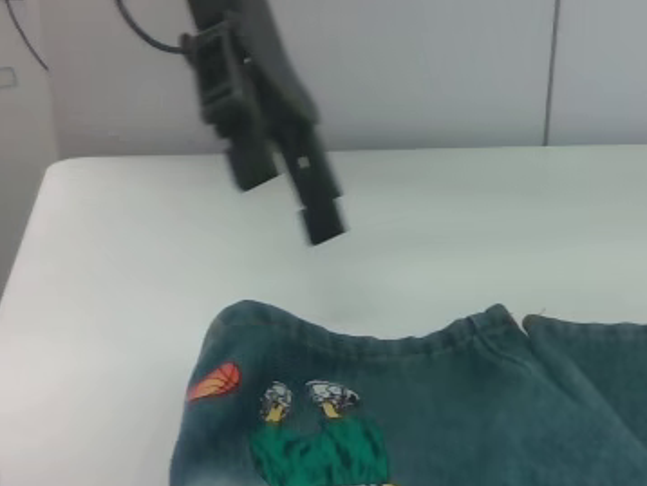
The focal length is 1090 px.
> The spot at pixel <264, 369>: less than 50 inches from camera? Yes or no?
Yes
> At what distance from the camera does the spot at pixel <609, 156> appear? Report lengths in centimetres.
85.3 centimetres
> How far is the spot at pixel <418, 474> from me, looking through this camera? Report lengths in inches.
18.2 inches
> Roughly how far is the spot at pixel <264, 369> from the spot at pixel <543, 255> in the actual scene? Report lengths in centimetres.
22.5 centimetres
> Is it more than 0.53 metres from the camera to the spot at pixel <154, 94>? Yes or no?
Yes
